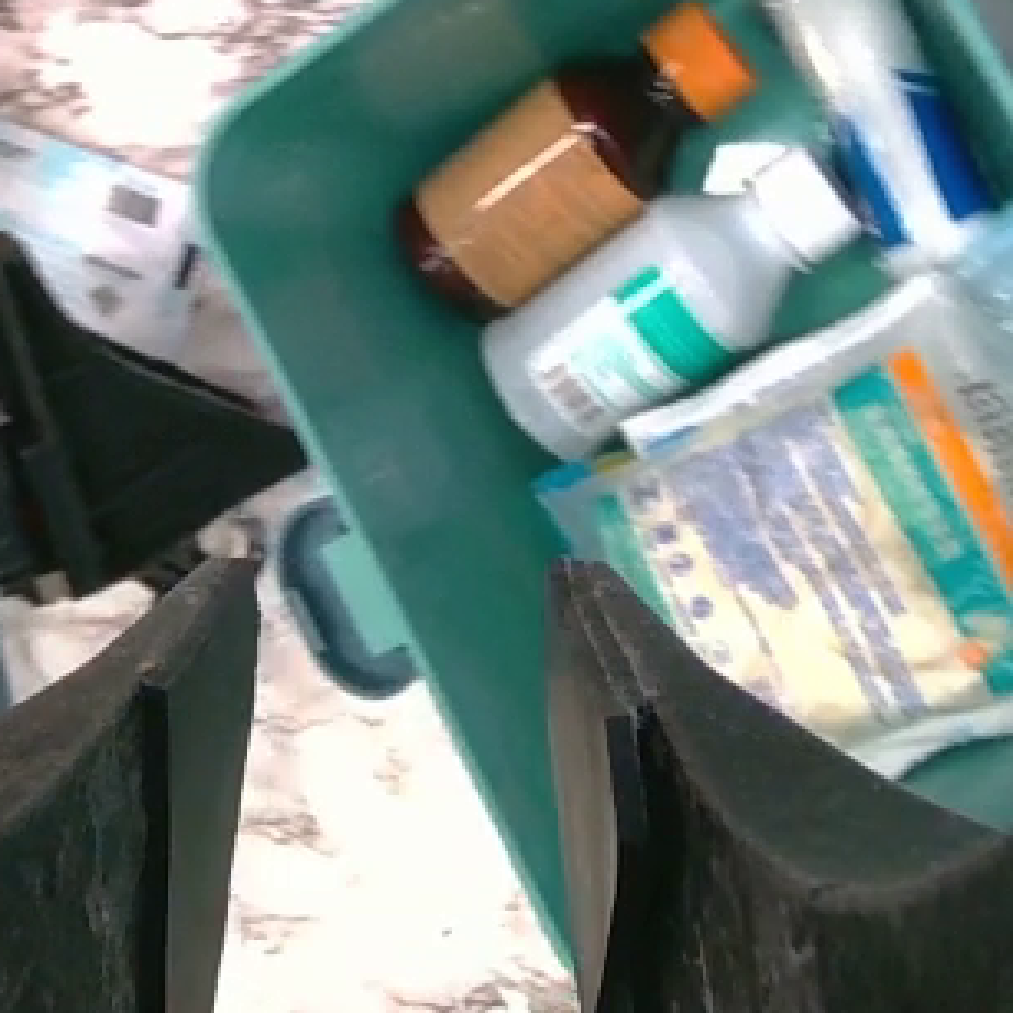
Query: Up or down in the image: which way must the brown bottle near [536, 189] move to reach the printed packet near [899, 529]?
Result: Down
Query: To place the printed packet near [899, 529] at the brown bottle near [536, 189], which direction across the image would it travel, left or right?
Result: Left
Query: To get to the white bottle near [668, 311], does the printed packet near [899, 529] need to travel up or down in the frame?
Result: Up
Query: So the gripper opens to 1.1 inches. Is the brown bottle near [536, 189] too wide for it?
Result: Yes
